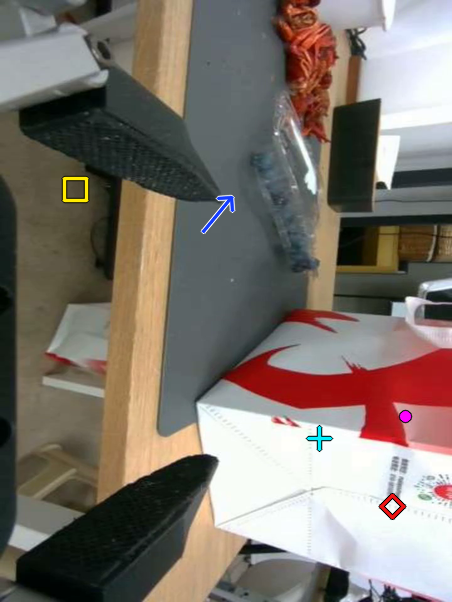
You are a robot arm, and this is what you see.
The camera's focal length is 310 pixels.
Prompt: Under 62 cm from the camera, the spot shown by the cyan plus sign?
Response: Yep.

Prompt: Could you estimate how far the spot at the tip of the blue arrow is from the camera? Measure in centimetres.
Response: 36 cm.

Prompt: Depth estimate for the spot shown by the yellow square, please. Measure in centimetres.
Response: 119 cm.

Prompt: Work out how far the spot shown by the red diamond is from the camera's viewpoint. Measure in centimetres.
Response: 30 cm.

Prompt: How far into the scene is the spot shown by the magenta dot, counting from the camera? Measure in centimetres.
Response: 28 cm.

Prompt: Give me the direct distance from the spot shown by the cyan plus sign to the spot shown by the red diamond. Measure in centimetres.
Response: 9 cm.

